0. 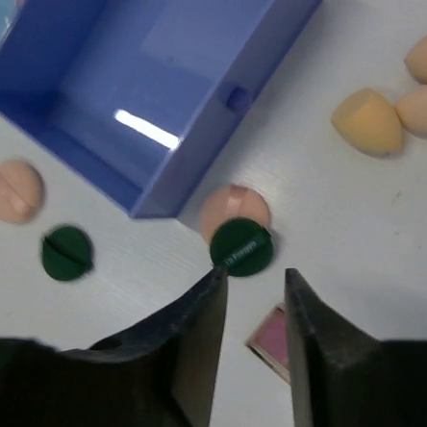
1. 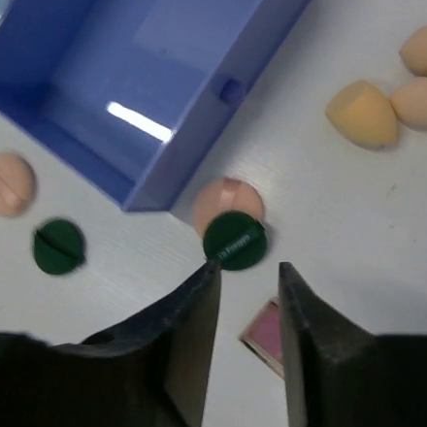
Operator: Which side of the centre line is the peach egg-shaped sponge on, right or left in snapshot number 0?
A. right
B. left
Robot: A
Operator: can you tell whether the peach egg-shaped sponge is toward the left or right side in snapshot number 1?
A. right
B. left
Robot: A
